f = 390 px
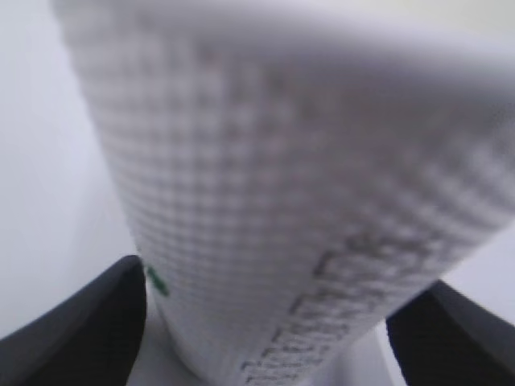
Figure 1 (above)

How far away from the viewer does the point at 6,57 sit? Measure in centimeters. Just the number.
21.9
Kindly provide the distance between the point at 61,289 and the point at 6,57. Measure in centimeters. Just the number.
15.4
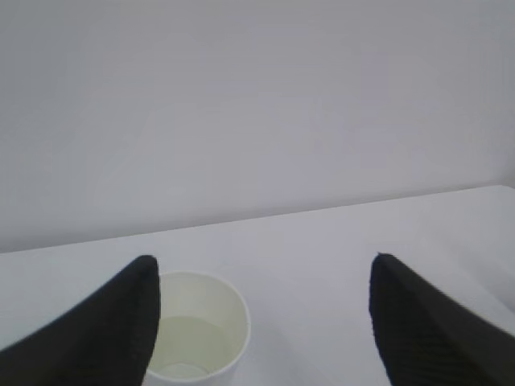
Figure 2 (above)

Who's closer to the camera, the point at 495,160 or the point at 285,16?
point at 285,16
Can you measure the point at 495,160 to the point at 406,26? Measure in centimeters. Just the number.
39.4
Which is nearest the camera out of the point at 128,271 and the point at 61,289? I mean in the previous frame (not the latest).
point at 128,271
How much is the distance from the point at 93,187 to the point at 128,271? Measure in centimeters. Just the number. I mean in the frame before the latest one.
6.9
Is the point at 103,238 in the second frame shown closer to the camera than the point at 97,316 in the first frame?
No
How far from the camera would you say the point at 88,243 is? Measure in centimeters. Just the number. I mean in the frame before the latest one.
14.4
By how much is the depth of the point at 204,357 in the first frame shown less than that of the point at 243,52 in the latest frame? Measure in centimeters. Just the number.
35.4
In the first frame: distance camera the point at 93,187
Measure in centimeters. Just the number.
16.3
